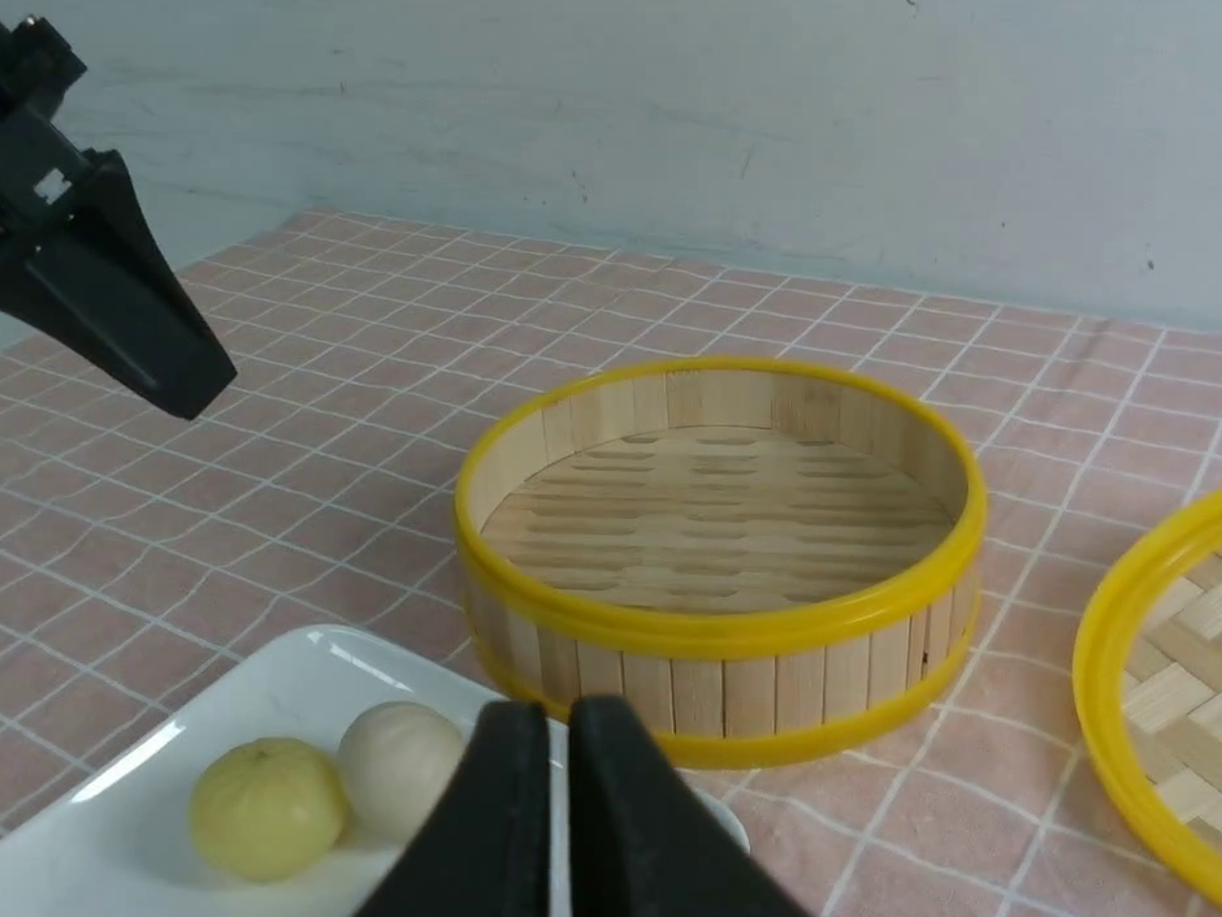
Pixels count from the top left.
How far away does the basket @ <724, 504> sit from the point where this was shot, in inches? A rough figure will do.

22 inches.

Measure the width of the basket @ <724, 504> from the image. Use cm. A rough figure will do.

20 centimetres.

